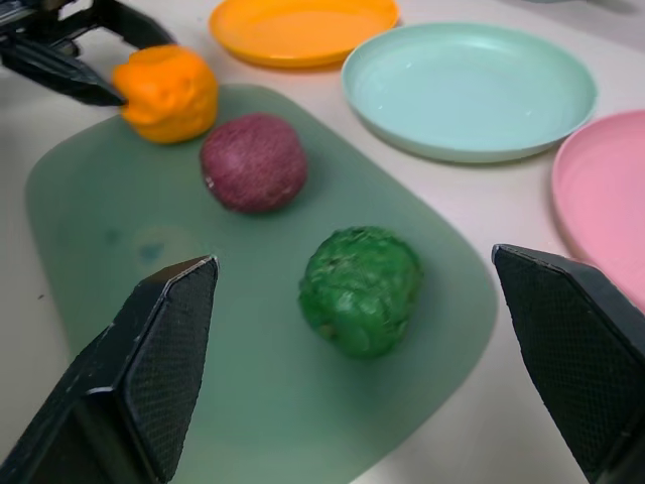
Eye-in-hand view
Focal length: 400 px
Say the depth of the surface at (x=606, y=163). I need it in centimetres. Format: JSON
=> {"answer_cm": 25.3}
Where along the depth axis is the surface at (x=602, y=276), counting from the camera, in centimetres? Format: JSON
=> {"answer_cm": 7.3}
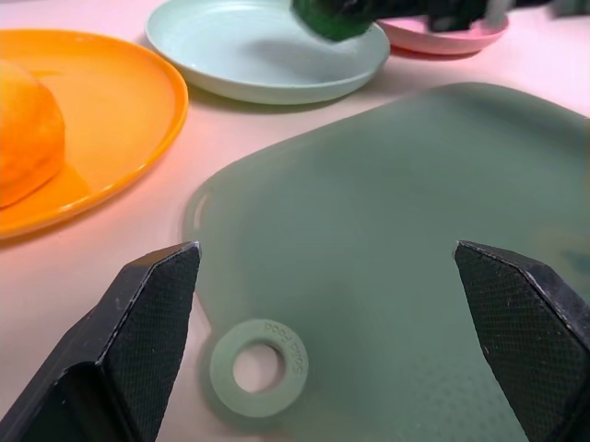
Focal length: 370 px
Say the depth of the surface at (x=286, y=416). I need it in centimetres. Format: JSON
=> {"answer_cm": 12.3}
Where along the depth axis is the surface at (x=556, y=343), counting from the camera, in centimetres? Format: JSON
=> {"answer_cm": 6.2}
